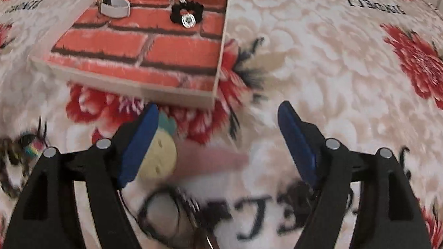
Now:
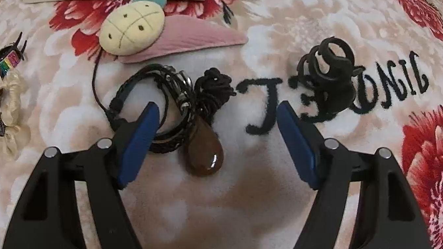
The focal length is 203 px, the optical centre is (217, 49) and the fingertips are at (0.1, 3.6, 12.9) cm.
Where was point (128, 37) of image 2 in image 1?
[146, 175]
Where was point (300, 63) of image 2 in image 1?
[290, 184]
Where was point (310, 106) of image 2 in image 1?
[289, 218]
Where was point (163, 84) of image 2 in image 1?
[176, 198]
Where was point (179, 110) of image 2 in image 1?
[189, 219]
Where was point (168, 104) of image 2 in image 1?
[180, 214]
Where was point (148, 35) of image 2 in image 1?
[163, 175]
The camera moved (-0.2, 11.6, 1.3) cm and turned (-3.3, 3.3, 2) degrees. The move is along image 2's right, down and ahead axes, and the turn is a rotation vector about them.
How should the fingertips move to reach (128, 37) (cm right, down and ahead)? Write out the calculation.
Same point in image 1: (146, 175)
Lens distortion: too large to triangulate
Depth by eye ≈ 14.0 cm
Right of the camera ≈ -6.6 cm
Down from the camera ≈ -0.9 cm
From the fingertips = (right, down, depth) - fingertips = (-6.6, -0.9, 14.0) - (0.1, 3.6, 12.9) = (-6.7, -4.5, 1.1) cm
Would the fingertips close on that exact spot? no
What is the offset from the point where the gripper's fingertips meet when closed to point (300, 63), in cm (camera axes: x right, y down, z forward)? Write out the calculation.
Same point in image 1: (290, 184)
Lens distortion: too large to triangulate
Depth by eye ≈ 15.5 cm
Right of the camera ≈ 6.8 cm
Down from the camera ≈ 1.1 cm
From the fingertips = (right, down, depth) - fingertips = (6.8, 1.1, 15.5) - (0.1, 3.6, 12.9) = (6.7, -2.5, 2.6) cm
Would the fingertips close on that exact spot? no
